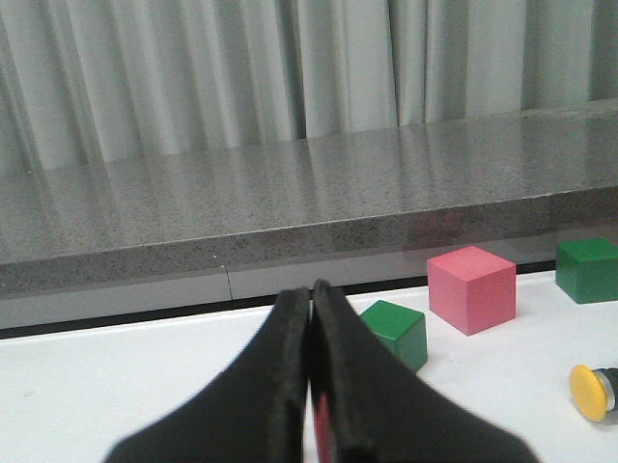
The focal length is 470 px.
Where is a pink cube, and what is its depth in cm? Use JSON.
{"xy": [470, 280], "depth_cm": 44.7}
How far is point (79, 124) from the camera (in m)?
1.15
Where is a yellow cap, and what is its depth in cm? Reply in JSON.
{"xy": [589, 393], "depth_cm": 34.0}
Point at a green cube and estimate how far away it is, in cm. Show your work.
Position in the image: (398, 325)
Edges: (377, 302), (426, 351)
Size in pixels = √((426 - 377)² + (351 - 302)²) = 69 px
Physical size ≈ 6.0 cm
Depth = focal length · physical size / size in pixels = 470 · 6.0 / 69 = 40.9 cm
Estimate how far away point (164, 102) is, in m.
1.11
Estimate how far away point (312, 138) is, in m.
1.13
